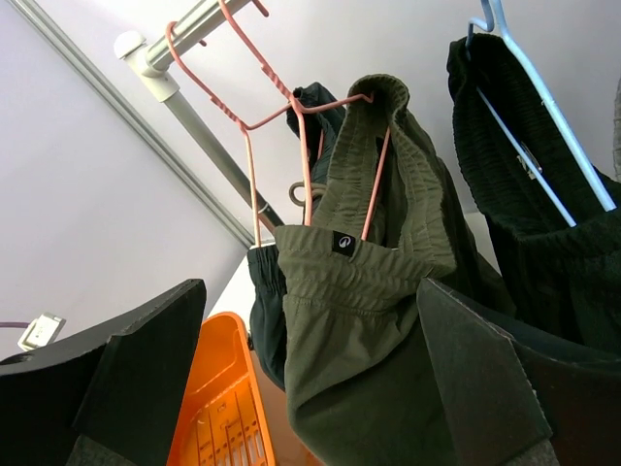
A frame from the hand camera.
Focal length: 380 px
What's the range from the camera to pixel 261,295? 309 millimeters.
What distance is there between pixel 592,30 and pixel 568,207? Approximately 362 millimeters.
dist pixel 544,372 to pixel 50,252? Roughly 916 millimeters.
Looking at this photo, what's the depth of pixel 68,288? 792 millimeters.
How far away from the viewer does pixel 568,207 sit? 250 millimeters.
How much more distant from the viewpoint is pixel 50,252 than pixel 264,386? Looks like 264 millimeters.
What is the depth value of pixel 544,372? It's roughly 68 millimeters from the lens.
